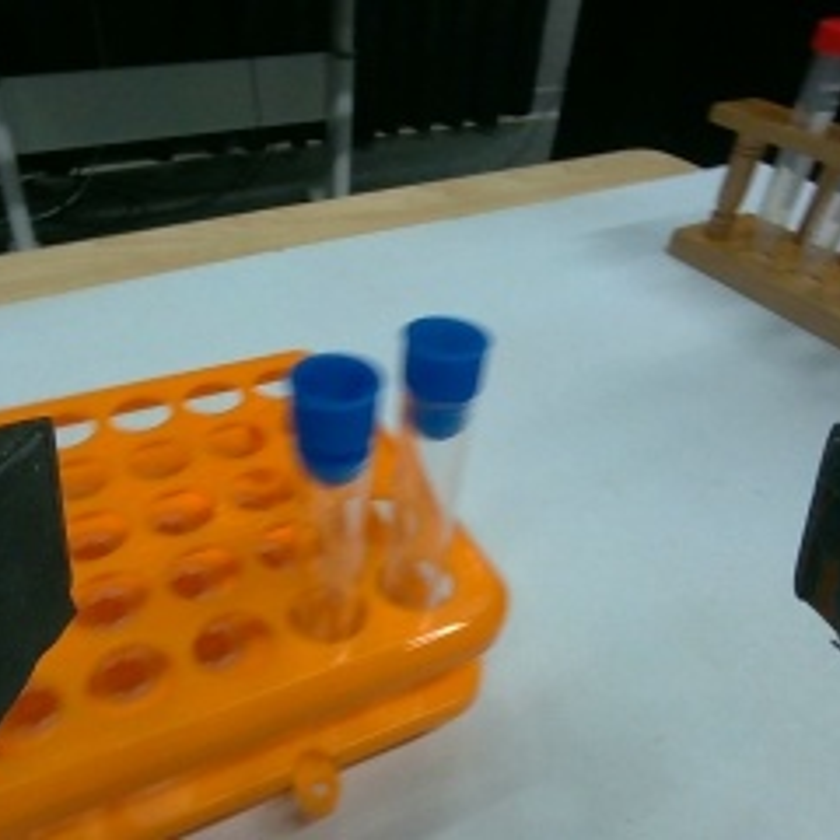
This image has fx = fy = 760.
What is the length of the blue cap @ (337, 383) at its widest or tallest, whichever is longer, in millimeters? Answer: That's around 22 millimeters.
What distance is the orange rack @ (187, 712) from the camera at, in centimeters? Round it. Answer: Roughly 15 centimeters from the viewpoint.
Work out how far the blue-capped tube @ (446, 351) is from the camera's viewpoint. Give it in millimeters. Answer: Close to 138 millimeters.
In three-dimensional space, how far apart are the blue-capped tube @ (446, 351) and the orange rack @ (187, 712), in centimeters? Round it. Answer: That's roughly 9 centimeters.
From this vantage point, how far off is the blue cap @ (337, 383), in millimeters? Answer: The blue cap @ (337, 383) sits about 132 millimeters away.
